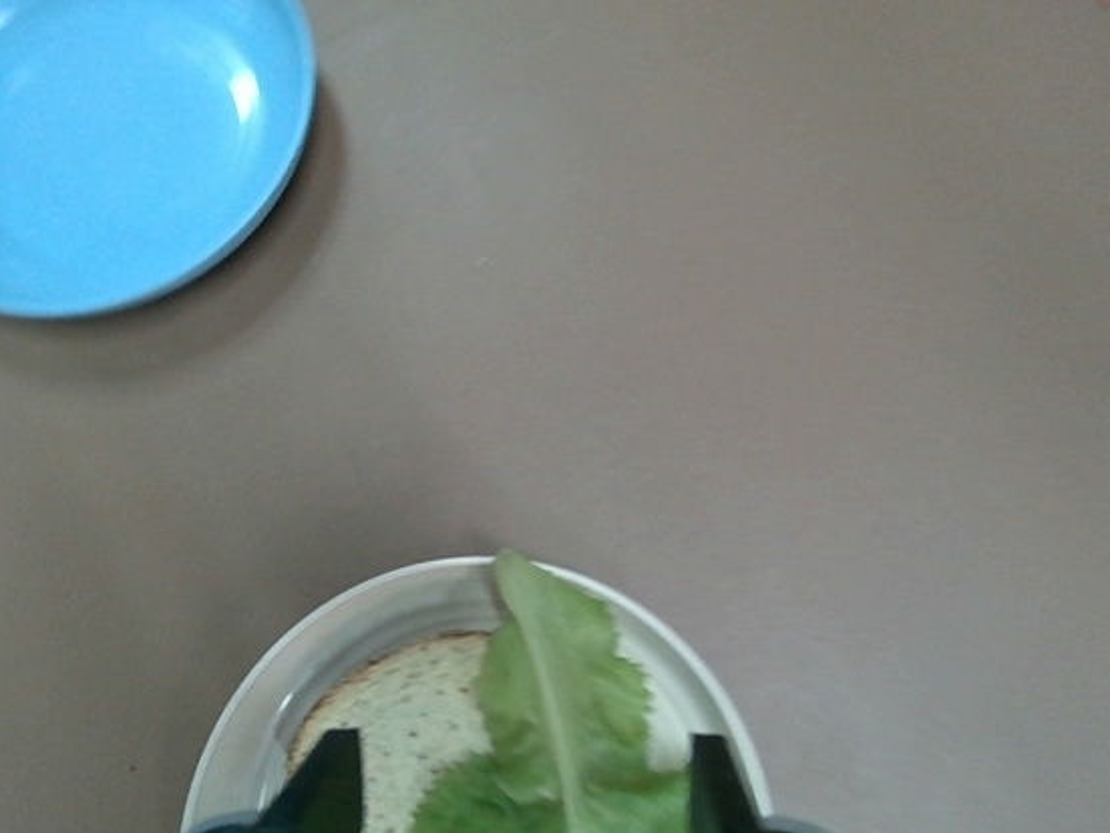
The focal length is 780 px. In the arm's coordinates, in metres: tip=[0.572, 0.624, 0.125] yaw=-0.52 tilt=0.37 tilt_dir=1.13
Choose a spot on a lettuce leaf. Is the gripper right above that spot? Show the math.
Lettuce leaf: at (562, 795)
Where the gripper would land: (557, 740)
Error right in the picture: about 0.001 m
Error up in the picture: about -0.018 m
Picture right, in the arm's axes = (cos(yaw), sin(yaw)) = (cos(-0.52), sin(-0.52)) = (0.868, -0.497)
Picture up, in the arm's axes = (-sin(yaw), cos(yaw)) = (0.497, 0.868)
Move = error right * picture right + error up * picture up = 0.001 * (0.868, -0.497) + (-0.018) * (0.497, 0.868) = (-0.008, -0.016) m
Target = tip + move = (0.572, 0.624) + (-0.008, -0.016) = (0.564, 0.608) m
Length of the move = sqrt((-0.008)^2 + (-0.016)^2) = 0.018 m
Lined up (within 0.02 m)? 0.018 < 0.02, so yes
